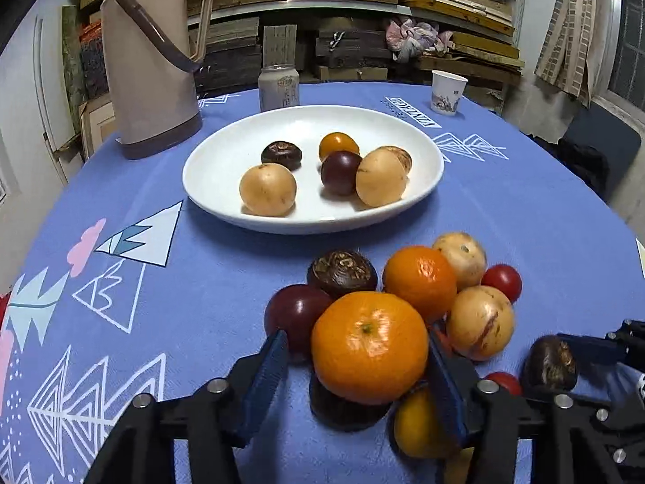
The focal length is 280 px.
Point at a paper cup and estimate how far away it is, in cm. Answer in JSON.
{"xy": [447, 86], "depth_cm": 41.6}
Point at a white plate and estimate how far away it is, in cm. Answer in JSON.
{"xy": [214, 168], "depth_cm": 25.0}
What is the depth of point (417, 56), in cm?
104.7
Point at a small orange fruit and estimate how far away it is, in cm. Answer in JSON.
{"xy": [368, 342], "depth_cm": 9.1}
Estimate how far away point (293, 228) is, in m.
0.172
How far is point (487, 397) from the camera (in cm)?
6.7
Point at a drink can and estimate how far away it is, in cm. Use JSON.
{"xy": [276, 82], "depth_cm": 33.0}
